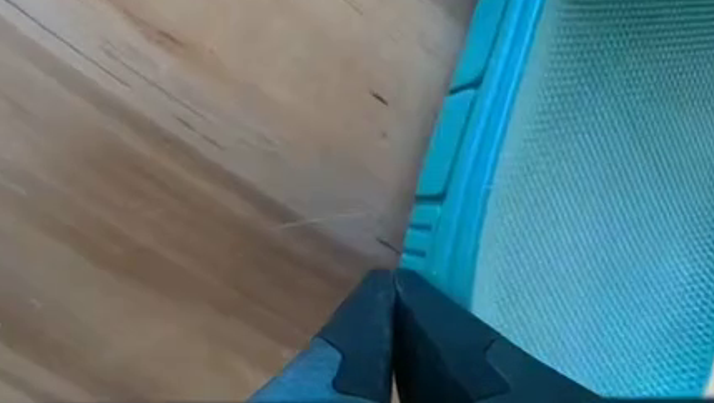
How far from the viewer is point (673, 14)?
13.7cm

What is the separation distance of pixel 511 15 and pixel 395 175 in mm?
43

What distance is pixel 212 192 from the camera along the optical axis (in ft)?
0.369

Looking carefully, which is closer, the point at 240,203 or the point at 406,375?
the point at 406,375

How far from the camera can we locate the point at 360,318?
8.0 centimetres

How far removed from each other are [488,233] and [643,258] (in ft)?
0.160

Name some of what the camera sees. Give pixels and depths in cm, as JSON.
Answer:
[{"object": "teal slide", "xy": [636, 147], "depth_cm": 13.9}]

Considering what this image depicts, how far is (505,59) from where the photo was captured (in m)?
0.112

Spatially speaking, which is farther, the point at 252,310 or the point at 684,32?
the point at 684,32

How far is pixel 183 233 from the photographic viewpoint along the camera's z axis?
4.35 inches

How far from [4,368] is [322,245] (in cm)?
6.6

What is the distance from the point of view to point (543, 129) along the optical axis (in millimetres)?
129

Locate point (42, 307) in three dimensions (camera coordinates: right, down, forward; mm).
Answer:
(-60, 20, 101)

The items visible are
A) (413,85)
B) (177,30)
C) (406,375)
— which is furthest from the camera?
(413,85)

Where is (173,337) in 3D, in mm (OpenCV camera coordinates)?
(-38, 28, 111)

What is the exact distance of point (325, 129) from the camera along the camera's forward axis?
122 mm

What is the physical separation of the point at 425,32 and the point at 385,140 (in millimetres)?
29

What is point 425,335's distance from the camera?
77 mm
